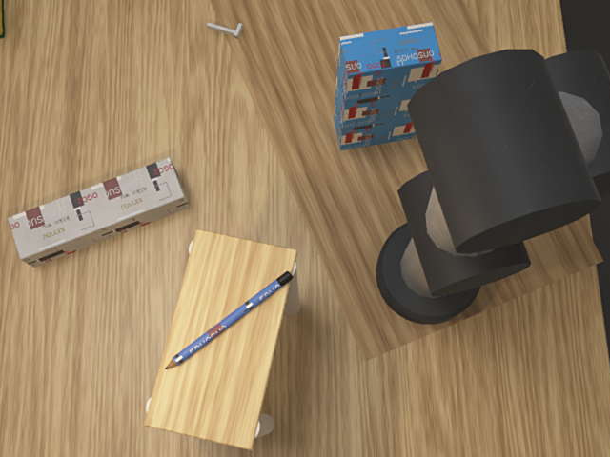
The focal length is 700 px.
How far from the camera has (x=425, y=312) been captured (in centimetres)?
69.8

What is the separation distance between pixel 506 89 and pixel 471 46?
0.48m

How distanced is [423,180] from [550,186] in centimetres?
19.4

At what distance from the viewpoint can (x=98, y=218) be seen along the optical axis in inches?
28.47

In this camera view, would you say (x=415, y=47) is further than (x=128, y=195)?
No

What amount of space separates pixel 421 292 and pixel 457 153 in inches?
13.23

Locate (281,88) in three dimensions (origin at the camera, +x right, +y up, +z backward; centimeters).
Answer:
(-2.7, 16.0, -80.1)

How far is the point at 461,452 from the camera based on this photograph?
0.70 meters

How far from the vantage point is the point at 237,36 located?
813 millimetres

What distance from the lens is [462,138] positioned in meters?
0.37

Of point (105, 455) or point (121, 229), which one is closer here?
point (105, 455)

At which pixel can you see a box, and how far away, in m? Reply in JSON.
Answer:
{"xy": [98, 213], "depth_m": 0.724}

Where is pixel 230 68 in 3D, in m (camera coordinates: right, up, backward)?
(-0.086, 0.185, -0.809)

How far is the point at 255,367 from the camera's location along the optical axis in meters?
0.52

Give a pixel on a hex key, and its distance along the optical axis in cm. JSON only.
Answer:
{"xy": [227, 30], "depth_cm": 81.4}

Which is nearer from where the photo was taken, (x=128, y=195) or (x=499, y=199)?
(x=499, y=199)

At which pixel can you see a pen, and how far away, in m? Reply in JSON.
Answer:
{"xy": [230, 320], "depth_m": 0.524}

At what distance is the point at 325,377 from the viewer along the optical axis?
71.7 centimetres

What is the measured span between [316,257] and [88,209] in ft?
0.80

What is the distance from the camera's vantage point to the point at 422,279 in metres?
0.64
